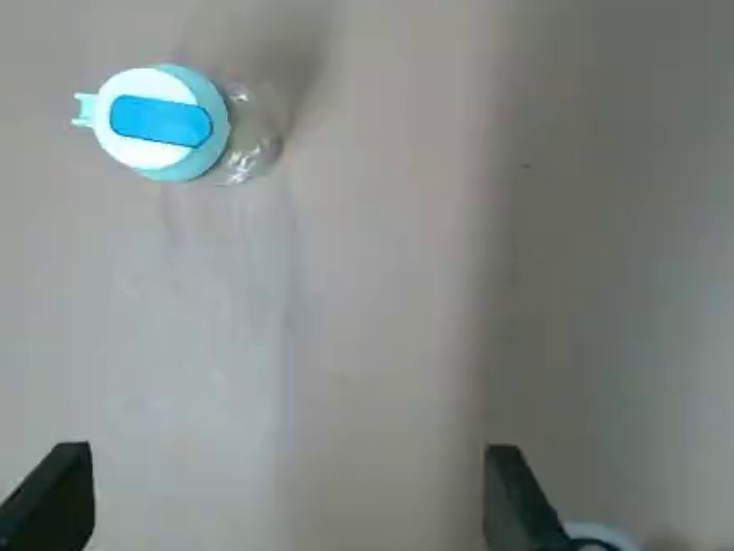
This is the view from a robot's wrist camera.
> what is distance of the surface at [396, 240] to the camera
Answer in inches. Leave out the unit.
21.3
> How far into the scene is the surface at [426, 351], counting from the camera, in inches? Leave out the unit.
21.9
> Give me the depth of the surface at [613, 187]. Answer in inches. Leave out the unit.
20.9
> Tell me the distance from the viewpoint to the surface at [149, 426]. Answer in inches. Leave out the unit.
22.5
